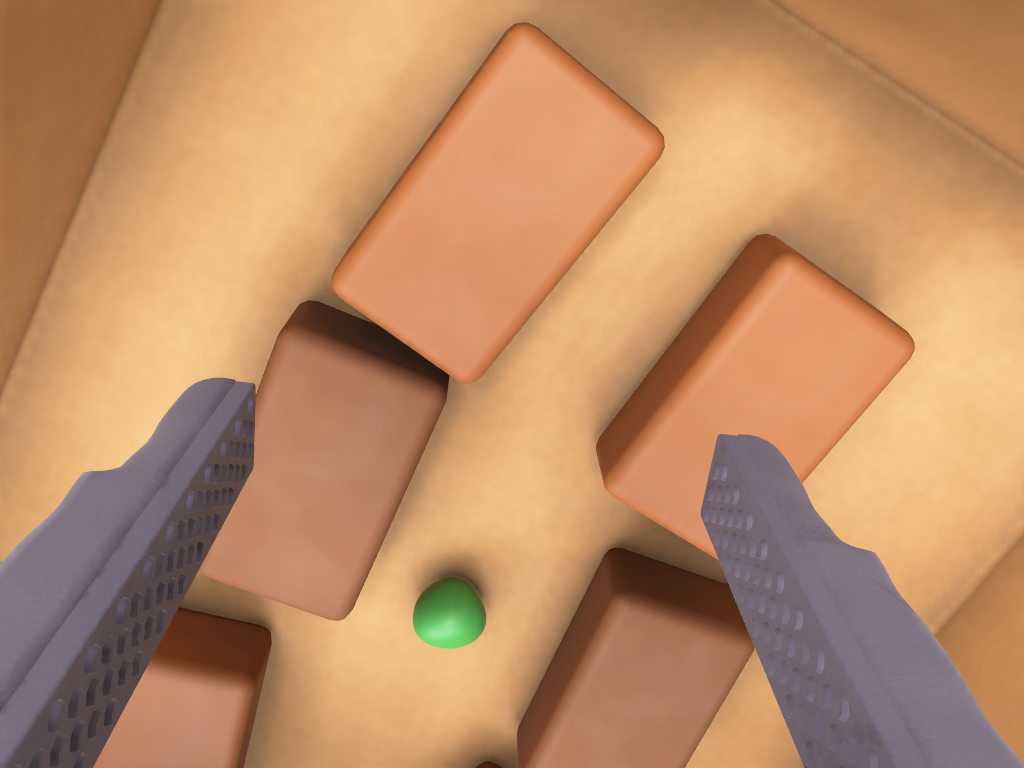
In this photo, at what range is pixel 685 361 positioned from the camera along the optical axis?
402mm

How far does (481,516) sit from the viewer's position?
46.8 cm

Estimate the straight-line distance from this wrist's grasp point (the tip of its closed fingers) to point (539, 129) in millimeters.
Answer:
214

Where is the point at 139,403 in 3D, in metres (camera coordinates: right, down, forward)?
(-0.176, 0.009, 0.443)

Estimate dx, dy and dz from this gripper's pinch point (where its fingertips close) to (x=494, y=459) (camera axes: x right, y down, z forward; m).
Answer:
(-0.004, 0.025, 0.289)

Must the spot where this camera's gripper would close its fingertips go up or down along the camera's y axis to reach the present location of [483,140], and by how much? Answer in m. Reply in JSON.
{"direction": "up", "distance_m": 0.103}

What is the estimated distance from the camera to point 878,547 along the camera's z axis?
0.48 metres

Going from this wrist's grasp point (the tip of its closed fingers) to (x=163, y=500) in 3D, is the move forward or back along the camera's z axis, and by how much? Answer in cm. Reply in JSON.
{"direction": "back", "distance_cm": 4.6}

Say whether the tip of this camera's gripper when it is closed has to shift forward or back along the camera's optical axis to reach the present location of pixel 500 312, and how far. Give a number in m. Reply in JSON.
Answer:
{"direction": "forward", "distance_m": 0.210}

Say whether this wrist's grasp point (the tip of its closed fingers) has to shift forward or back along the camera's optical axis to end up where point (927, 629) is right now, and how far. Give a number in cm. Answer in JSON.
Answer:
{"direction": "back", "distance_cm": 5.2}

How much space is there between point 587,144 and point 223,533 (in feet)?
0.75

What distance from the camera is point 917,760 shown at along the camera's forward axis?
0.09 m

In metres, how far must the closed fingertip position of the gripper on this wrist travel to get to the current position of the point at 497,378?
0.27

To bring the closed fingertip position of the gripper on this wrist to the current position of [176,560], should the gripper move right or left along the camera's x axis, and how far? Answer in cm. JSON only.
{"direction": "left", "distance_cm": 3.9}

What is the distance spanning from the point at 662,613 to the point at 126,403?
0.884ft

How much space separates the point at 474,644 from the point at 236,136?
279 millimetres

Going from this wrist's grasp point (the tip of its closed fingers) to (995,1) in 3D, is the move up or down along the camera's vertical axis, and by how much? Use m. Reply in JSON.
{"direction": "up", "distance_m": 0.102}

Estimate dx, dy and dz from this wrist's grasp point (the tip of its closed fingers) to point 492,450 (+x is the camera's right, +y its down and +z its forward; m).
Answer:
(-0.005, 0.020, 0.287)

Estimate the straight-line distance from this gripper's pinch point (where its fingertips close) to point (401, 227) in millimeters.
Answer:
213

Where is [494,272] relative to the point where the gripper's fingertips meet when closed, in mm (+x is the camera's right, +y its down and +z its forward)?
(-2, -56, 204)
